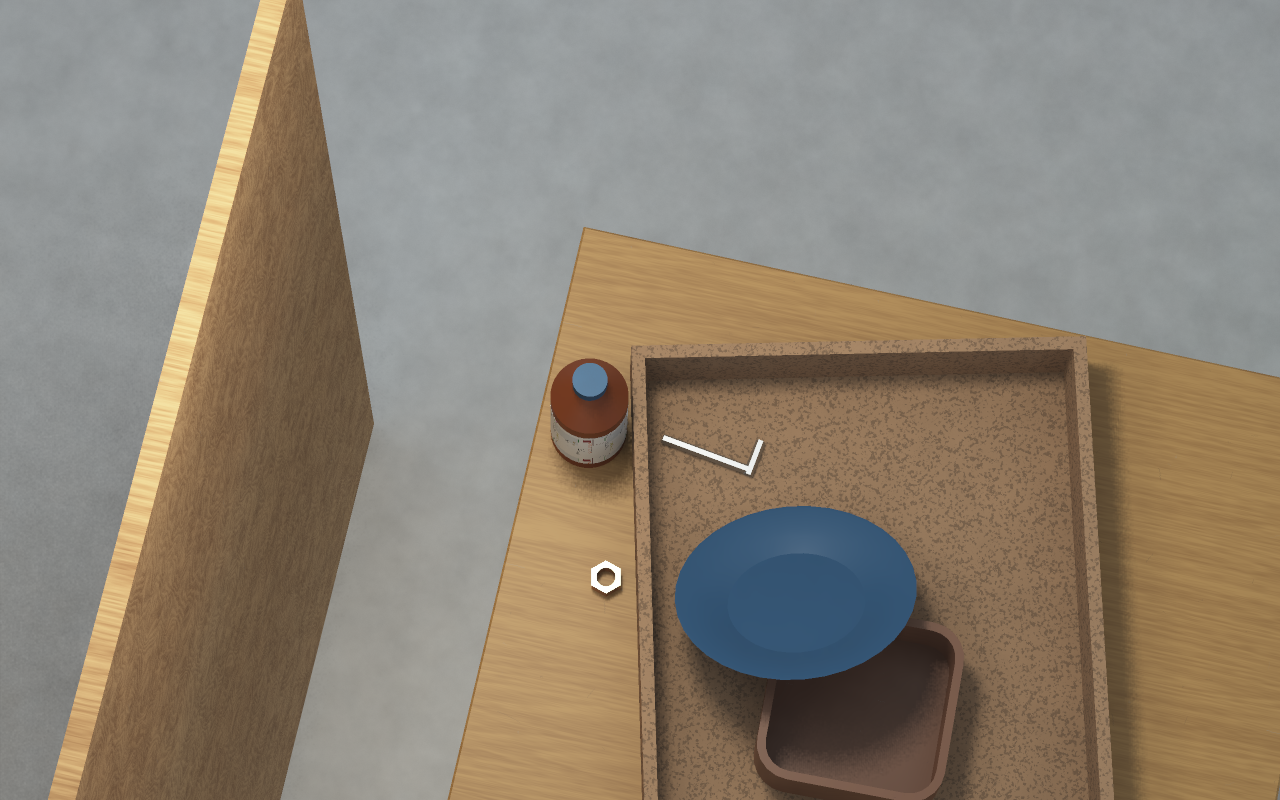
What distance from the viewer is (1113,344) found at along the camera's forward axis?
3.586 meters

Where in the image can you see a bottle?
(589,412)

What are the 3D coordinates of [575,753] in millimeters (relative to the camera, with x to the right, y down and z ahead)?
(-56, 308, 3474)

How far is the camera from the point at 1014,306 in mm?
4527

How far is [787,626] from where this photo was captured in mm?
3424

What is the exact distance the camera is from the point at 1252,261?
4547mm

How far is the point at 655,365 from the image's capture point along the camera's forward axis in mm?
3519

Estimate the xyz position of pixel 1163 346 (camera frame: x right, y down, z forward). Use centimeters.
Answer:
(59.2, -6.1, 451.7)

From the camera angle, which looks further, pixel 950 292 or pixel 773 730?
pixel 950 292

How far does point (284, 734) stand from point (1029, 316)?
38.32 inches

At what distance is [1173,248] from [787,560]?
1211mm

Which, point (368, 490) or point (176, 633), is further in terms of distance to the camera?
point (368, 490)

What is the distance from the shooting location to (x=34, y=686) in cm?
438.5

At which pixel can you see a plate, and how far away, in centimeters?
[795,592], 345.3 centimeters

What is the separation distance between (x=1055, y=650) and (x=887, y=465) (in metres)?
0.221

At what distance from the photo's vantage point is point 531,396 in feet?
14.720

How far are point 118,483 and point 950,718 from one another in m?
1.343

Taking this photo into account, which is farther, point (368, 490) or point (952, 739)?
point (368, 490)

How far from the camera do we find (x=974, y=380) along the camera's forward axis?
140.59 inches
